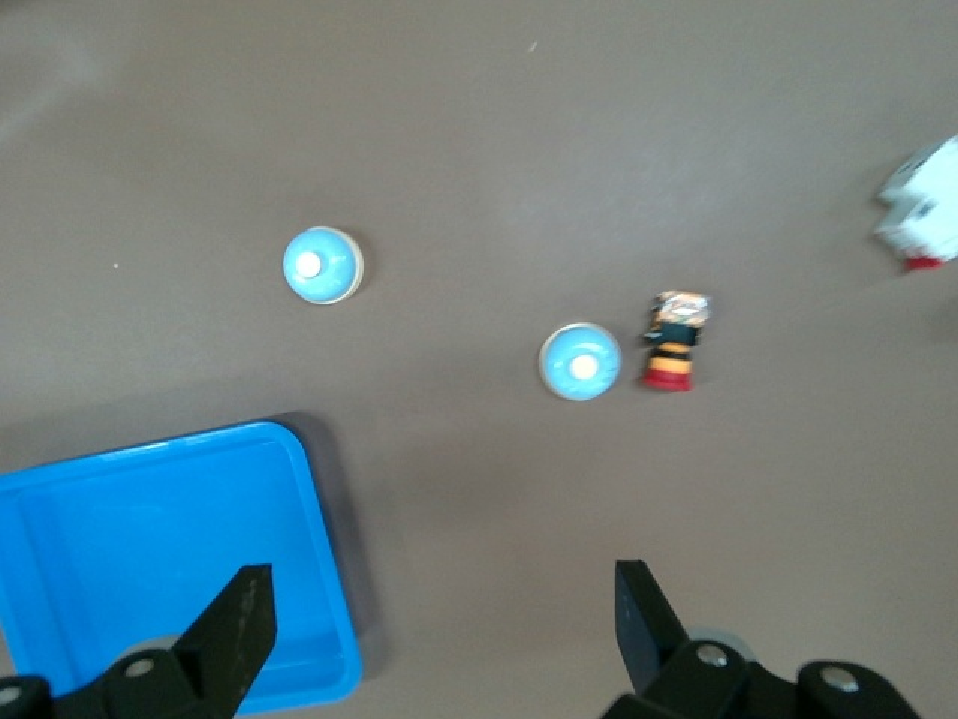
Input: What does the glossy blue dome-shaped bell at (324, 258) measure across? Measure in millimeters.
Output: Around 62 mm
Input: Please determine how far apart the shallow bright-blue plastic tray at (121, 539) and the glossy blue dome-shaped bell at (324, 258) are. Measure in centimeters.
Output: Around 34.5 cm
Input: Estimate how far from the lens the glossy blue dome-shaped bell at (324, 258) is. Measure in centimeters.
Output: Around 45.2 cm
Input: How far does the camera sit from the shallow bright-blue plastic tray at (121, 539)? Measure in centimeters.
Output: Around 54.6 cm
